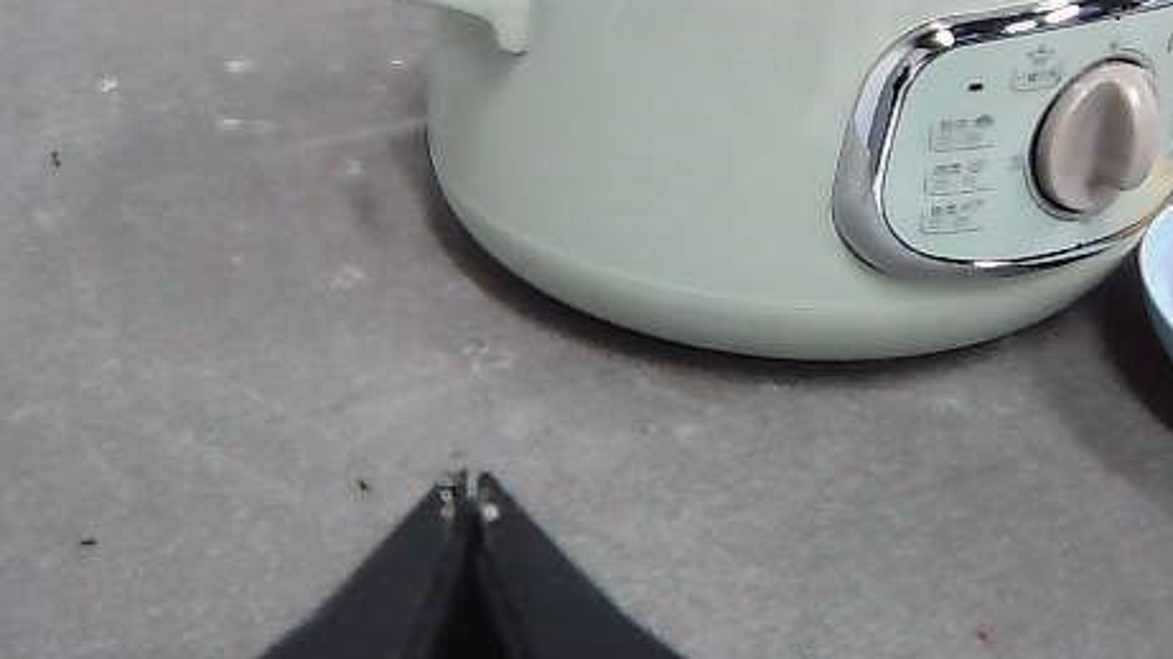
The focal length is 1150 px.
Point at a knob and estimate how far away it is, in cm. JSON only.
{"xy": [1095, 151], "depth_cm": 29.2}
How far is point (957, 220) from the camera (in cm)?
29.7
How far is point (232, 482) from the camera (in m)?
0.321
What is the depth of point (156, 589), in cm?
28.8
